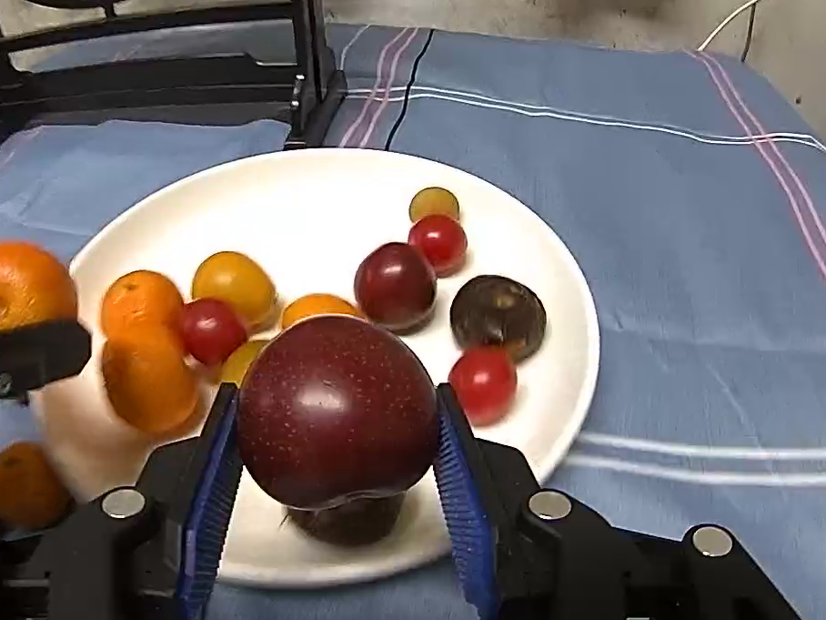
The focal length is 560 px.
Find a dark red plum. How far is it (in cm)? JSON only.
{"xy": [337, 411], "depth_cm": 9.5}
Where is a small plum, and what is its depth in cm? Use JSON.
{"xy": [394, 285], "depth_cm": 24.7}
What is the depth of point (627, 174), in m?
0.360
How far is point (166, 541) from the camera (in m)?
0.071
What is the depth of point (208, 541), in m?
0.078
